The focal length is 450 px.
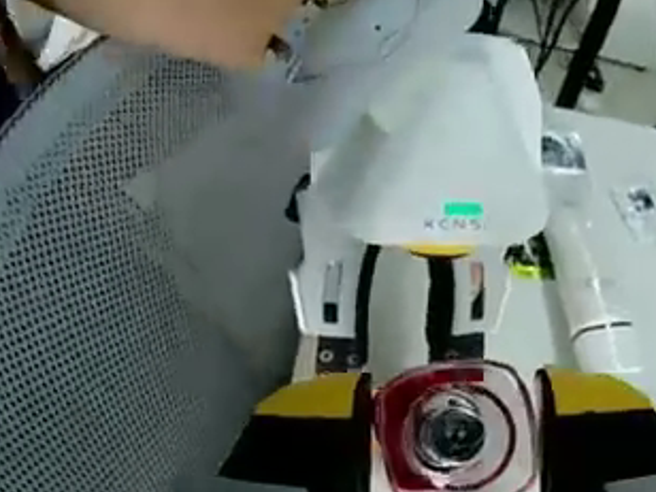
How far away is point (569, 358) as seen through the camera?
26.5 centimetres

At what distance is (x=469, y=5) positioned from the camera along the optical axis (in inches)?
3.69

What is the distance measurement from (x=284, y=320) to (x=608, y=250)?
0.828 ft

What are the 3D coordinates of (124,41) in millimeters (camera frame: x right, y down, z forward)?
(-110, -95, 195)

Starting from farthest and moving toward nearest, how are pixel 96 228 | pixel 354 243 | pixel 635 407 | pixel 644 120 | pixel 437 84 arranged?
pixel 644 120 → pixel 96 228 → pixel 354 243 → pixel 437 84 → pixel 635 407

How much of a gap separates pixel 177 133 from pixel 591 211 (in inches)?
12.60

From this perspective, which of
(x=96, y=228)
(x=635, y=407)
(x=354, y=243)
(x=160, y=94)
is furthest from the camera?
(x=160, y=94)

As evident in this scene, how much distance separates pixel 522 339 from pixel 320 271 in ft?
0.552

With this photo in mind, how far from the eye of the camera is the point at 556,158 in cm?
35.5

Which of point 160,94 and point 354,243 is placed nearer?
point 354,243

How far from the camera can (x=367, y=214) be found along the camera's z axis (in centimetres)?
11.1

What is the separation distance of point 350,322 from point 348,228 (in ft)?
0.261

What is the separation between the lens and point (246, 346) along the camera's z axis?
28.5cm

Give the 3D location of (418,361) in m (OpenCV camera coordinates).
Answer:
(0.053, 0.073, 0.272)

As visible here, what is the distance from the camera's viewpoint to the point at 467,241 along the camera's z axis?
10.9 centimetres

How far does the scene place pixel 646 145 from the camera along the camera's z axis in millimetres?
368

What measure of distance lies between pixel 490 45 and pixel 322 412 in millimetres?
98

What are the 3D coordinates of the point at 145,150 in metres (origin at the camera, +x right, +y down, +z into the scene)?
(-0.100, -0.046, 0.225)

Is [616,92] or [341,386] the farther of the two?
[616,92]

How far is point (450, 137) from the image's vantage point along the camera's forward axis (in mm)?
102

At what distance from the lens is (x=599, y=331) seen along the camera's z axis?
9.68 inches

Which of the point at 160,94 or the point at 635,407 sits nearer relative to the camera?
the point at 635,407

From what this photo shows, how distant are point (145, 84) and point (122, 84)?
15 millimetres
